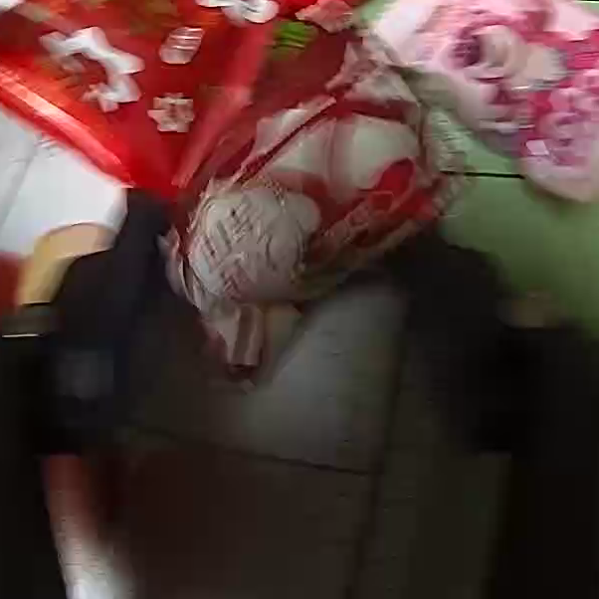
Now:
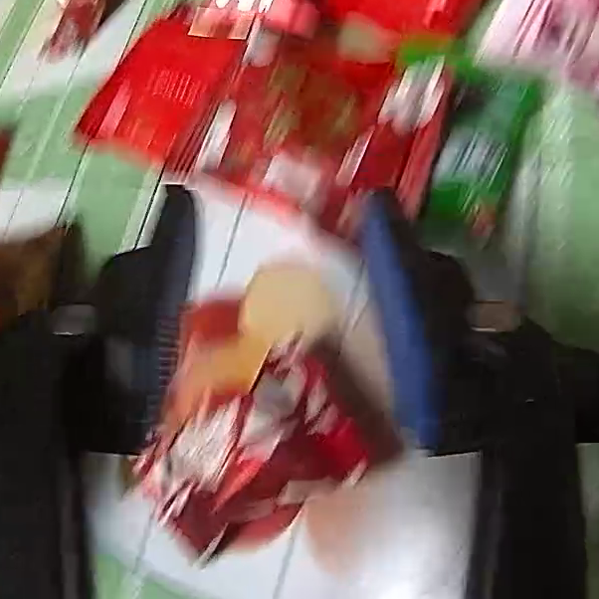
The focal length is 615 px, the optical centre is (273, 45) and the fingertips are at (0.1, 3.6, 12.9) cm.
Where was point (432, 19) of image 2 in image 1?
out of view
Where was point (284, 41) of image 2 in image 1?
out of view
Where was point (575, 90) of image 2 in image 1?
[491, 108]
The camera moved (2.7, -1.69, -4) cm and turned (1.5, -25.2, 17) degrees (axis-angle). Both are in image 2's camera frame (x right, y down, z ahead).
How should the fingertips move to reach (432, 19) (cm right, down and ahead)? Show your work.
Match in image 1: out of view, so can't triangulate
Depth by eye ≈ 17.5 cm
Right of the camera = (x − centre x) × depth ÷ focal length = (432 − 273) × 17.5 ÷ 615 = 4.5 cm
Down from the camera = (y − centre y) × depth ÷ focal length = (19 − 45) × 17.5 ÷ 615 = -0.7 cm
Offset = (right, down, depth) − fingertips = (4.5, -0.7, 17.5) − (0.1, 3.6, 12.9) = (4.4, -4.3, 4.6) cm
Between the fingers? no
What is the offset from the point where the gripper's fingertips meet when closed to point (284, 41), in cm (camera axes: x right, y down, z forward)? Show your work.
Match in image 1: out of view, so can't triangulate
Depth by eye ≈ 17.5 cm
Right of the camera = (x − centre x) × depth ÷ focal length = (284 − 273) × 17.5 ÷ 615 = 0.3 cm
Down from the camera = (y − centre y) × depth ÷ focal length = (41 − 45) × 17.5 ÷ 615 = -0.1 cm
Offset = (right, down, depth) − fingertips = (0.3, -0.1, 17.5) − (0.1, 3.6, 12.9) = (0.2, -3.7, 4.6) cm
Between the fingers? no
